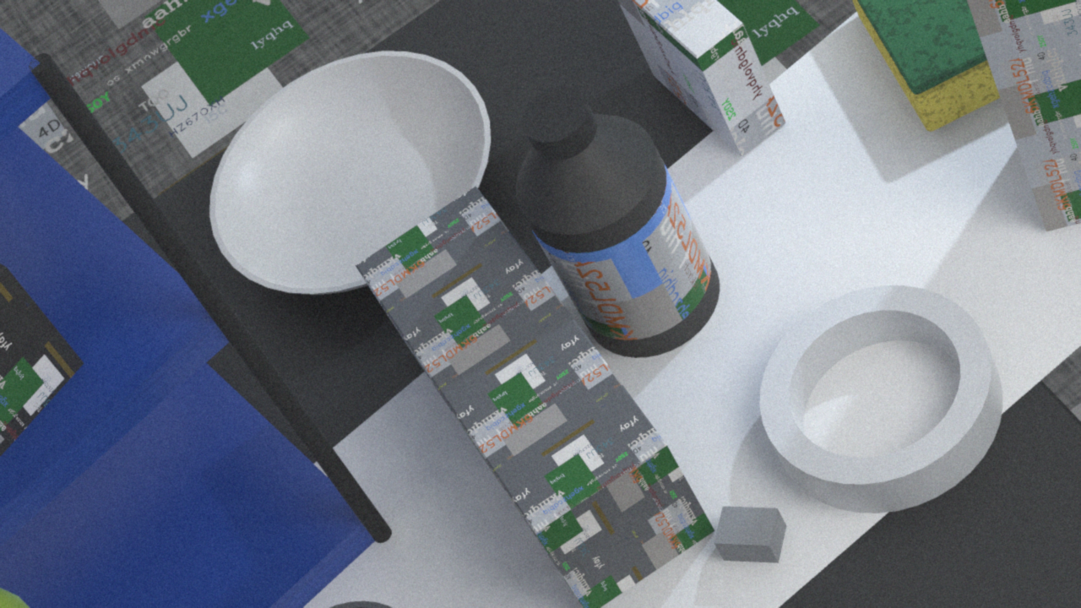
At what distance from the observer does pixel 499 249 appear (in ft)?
4.406

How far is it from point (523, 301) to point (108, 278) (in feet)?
0.606

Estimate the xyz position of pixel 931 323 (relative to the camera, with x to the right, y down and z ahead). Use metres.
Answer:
(0.170, 0.009, 1.303)

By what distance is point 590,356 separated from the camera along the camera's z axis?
1290 millimetres

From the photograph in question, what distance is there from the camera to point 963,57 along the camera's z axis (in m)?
1.367

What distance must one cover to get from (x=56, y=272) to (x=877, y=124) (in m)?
0.394

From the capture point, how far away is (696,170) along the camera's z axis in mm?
1428

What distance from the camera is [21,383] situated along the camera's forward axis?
3.986 feet

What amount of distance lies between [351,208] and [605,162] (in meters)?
0.227

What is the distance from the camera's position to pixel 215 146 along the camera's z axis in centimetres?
266.3

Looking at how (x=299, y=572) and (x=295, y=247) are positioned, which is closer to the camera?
(x=299, y=572)

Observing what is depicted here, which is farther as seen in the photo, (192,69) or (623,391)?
(192,69)

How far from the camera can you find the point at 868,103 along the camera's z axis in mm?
1416

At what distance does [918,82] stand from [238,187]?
350mm

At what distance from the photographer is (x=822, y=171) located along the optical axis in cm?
140.1

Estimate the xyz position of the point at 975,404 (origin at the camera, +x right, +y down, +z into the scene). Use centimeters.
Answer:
(18.5, 4.2, 126.9)
